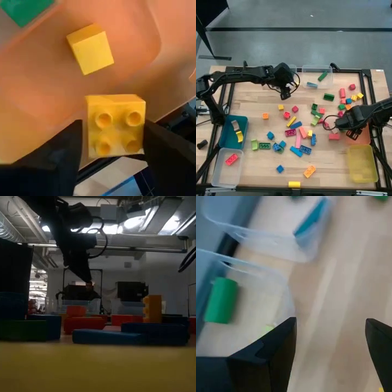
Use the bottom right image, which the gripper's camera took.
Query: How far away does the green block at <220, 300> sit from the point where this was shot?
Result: The green block at <220, 300> lies at roughly 23.6cm from the camera.
